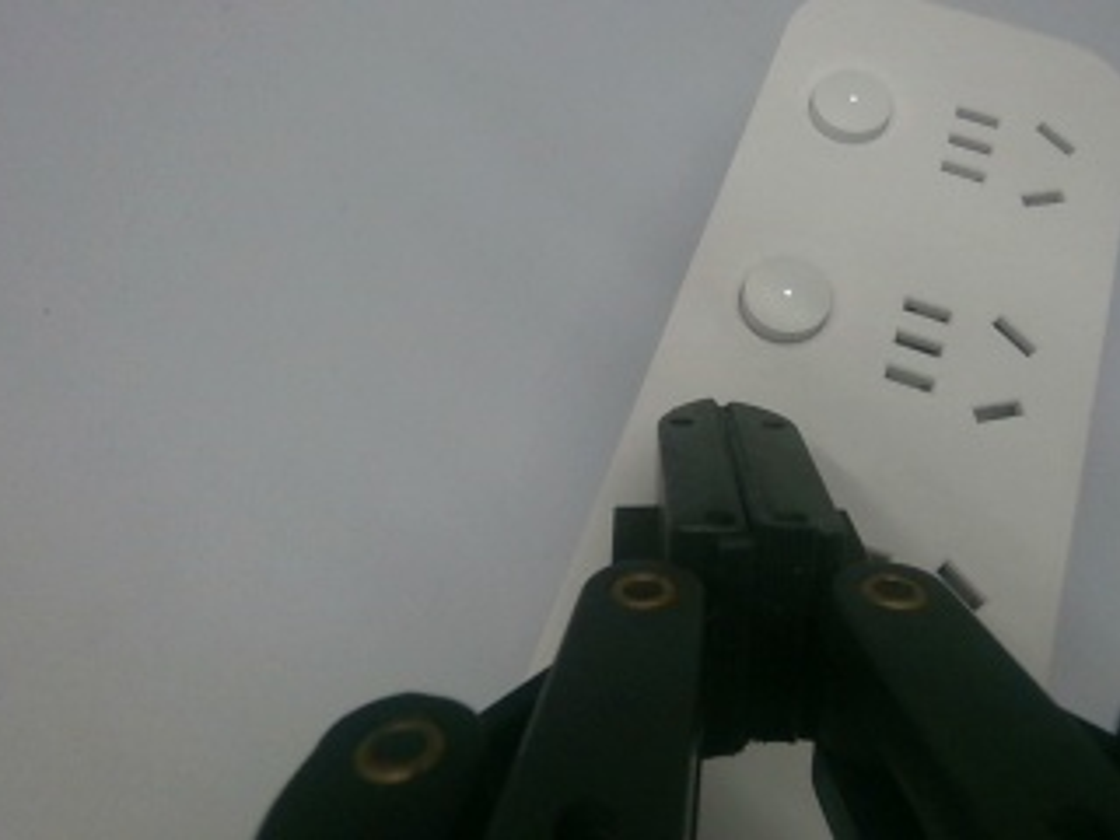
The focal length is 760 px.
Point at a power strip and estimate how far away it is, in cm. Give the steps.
Pixel: (1013, 264)
Edge pixels: (668, 325), (1092, 399)
Size in the image = √((1092 − 668)² + (399 − 325)²) = 430 px
True size ≈ 6.8 cm
Distance = focal length × true size / size in the image = 760 × 6.8 / 430 = 12.0 cm
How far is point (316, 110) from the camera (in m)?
0.175
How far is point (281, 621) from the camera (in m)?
0.134
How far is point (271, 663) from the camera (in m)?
0.131
